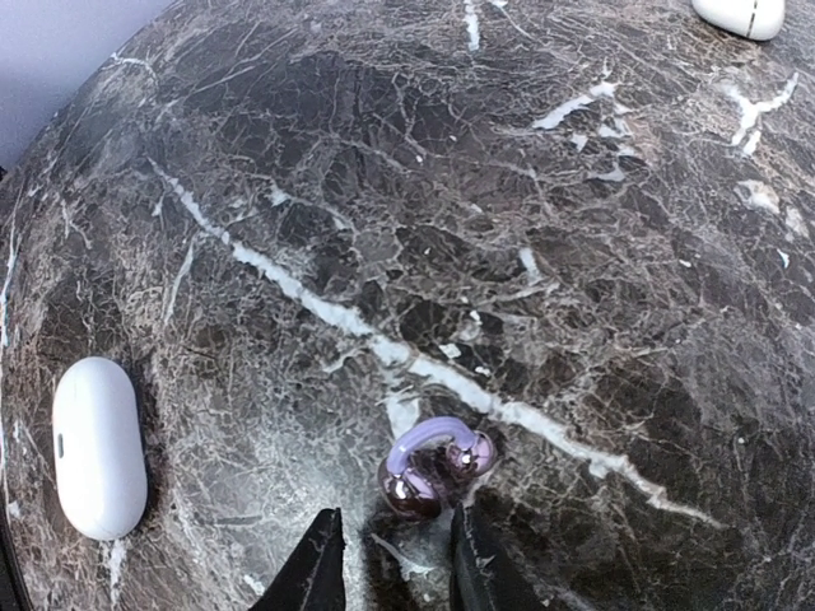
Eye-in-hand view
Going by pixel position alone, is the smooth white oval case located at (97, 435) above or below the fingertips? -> Above.
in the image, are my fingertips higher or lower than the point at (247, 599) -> Higher.
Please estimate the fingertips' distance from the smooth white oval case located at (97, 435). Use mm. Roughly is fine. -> 101 mm.
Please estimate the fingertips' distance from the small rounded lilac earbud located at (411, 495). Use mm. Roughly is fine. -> 9 mm.
